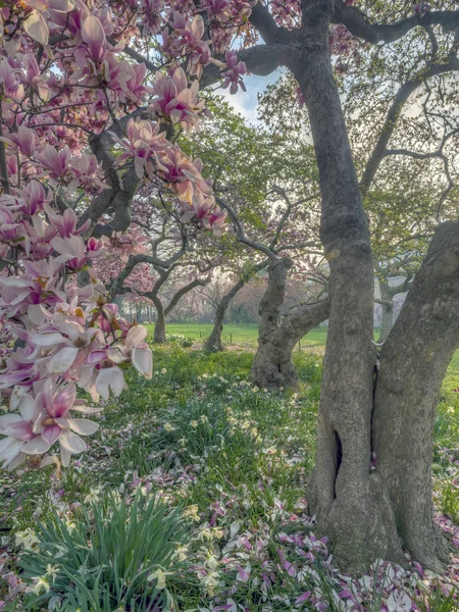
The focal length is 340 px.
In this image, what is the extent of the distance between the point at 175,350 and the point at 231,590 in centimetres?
725

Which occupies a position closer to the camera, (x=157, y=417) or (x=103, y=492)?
(x=103, y=492)

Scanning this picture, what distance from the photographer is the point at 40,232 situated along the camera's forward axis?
115 cm

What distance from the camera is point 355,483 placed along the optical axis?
7.75ft

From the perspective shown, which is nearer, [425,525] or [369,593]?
[369,593]

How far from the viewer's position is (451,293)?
2.24 metres

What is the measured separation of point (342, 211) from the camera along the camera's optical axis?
271 centimetres

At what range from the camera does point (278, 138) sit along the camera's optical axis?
6977mm

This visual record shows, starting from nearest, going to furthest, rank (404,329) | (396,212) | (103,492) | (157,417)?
1. (404,329)
2. (103,492)
3. (157,417)
4. (396,212)

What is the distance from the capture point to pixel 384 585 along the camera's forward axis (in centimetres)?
206

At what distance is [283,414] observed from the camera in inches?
204

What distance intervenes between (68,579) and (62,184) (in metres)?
2.07

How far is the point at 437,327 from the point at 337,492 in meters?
1.33

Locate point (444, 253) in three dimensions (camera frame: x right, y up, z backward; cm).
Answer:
(144, 35, -230)

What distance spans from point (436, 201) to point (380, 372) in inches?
248

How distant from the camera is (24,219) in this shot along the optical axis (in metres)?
1.23

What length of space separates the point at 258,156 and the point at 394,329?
608 centimetres

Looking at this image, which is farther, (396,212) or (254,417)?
(396,212)

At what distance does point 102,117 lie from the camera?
2.18 m

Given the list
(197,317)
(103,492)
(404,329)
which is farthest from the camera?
(197,317)

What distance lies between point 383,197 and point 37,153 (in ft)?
22.1

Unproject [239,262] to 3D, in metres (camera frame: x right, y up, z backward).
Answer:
(0.32, 1.43, -11.31)

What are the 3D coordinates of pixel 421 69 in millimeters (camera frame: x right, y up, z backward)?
(2573, 3160, -4602)
